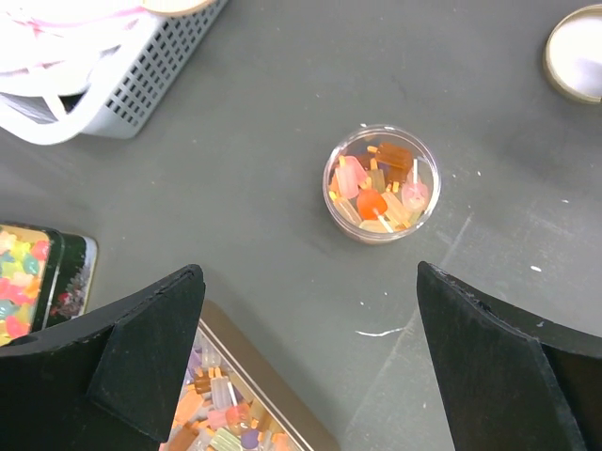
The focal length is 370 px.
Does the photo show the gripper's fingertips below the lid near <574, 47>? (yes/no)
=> Yes.
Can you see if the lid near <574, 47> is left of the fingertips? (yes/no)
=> No
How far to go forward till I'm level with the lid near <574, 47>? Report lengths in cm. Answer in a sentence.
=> The remaining forward travel before the fingers are even with the lid near <574, 47> is 24.1 cm.
